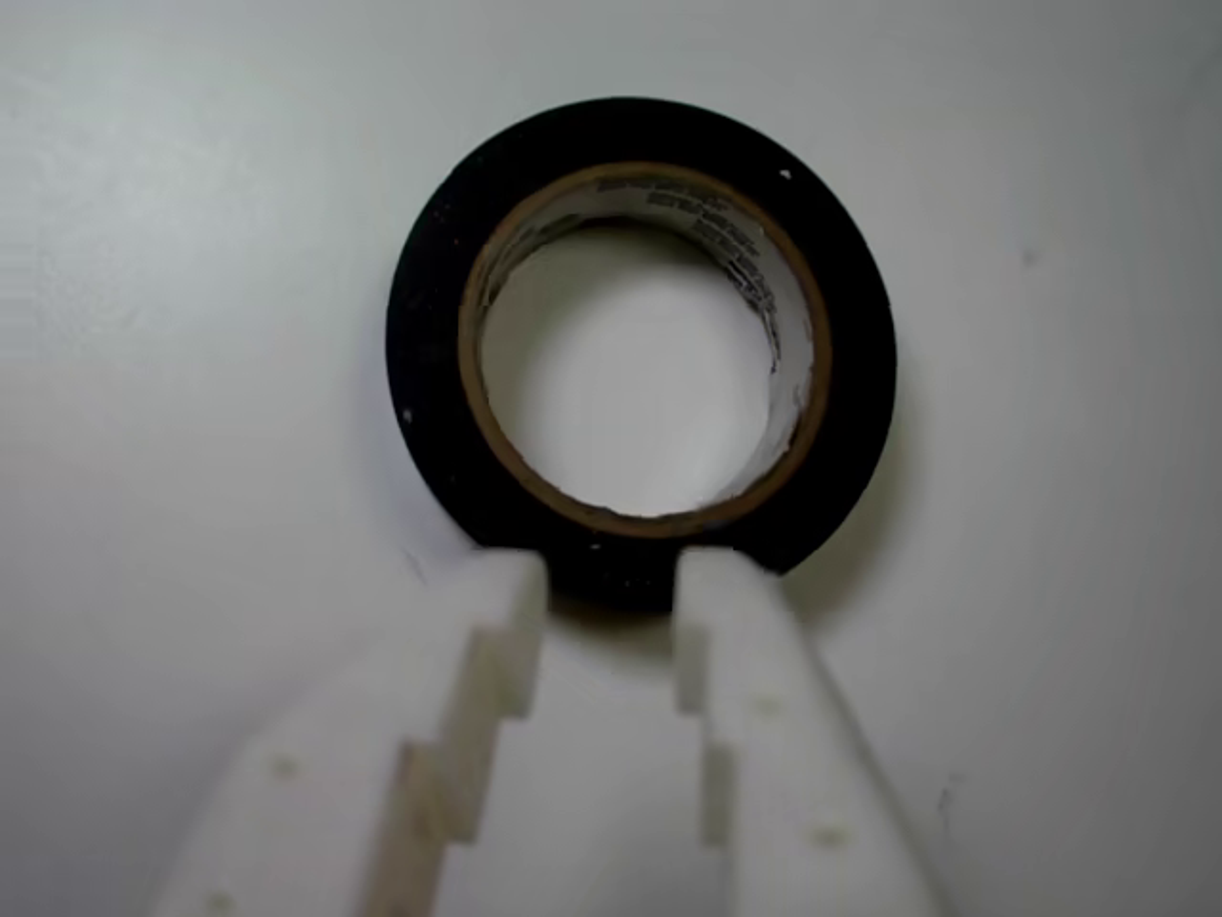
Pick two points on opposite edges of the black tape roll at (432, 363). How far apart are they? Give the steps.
Physical size ≈ 18.1 cm
Edges: (399, 429), (878, 272)
Apparent size = √((878 - 399)² + (429 - 272)²) = 504 px
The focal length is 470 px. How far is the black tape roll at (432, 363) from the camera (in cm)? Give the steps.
Distance from the camera = focal length · physical size / apparent size = 470 · 18.1 / 504 = 16.9 cm
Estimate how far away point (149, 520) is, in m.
0.166
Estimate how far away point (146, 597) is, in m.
0.163
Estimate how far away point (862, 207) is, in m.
0.204
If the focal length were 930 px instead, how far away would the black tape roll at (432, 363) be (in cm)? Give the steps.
Distance from the camera = focal length · physical size / apparent size = 930 · 18.1 / 504 = 33.4 cm
